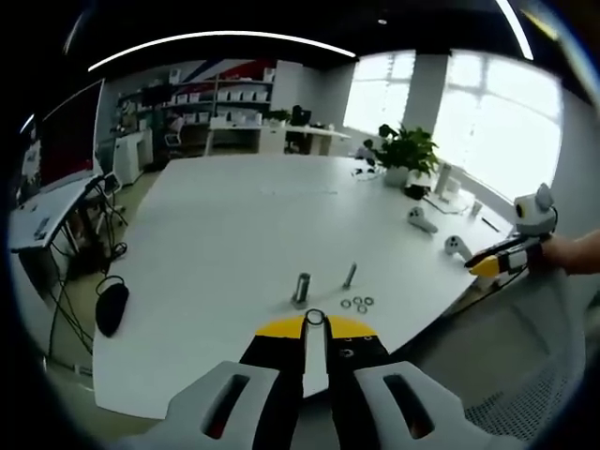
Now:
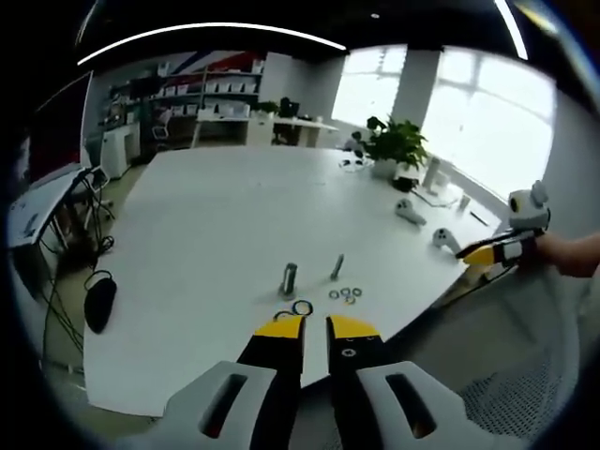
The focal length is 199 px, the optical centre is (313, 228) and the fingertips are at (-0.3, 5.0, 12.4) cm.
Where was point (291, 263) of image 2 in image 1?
[304, 273]
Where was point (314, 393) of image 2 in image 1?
[320, 400]
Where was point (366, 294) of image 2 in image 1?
[377, 303]
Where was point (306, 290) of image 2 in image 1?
[318, 299]
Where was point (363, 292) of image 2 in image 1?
[374, 300]
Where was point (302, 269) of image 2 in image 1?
[314, 278]
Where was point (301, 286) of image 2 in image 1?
[313, 295]
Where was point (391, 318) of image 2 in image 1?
[401, 328]
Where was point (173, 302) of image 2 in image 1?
[185, 308]
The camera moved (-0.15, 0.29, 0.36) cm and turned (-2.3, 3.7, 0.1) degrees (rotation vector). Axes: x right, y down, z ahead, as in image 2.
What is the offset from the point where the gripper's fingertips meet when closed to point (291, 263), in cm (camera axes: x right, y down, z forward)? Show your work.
Same point in image 1: (304, 273)
Lens distortion: small
With the camera's turn undone = (304, 273) rotated by (2.3, -3.7, -0.1) degrees = (291, 265)
Disparity in y = 265 - 263 = 2 px, too small to triangulate
Depth ≈ 29.3 cm
Right of the camera ≈ -3.3 cm
Down from the camera ≈ 5.3 cm
From the fingertips = (right, down, depth) - fingertips = (-3.3, 5.3, 29.3) - (-0.3, 5.0, 12.4) = (-3.0, 0.3, 16.9) cm
Is that point where the fingertips would close? no
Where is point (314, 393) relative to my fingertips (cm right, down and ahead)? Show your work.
Same point in image 1: (320, 400)
Lens distortion: too large to triangulate
Depth ≈ 20.2 cm
Right of the camera ≈ 0.2 cm
Down from the camera ≈ 22.4 cm
From the fingertips = (right, down, depth) - fingertips = (0.2, 22.4, 20.2) - (-0.3, 5.0, 12.4) = (0.5, 17.4, 7.8) cm
Is that point where the fingertips would close? no
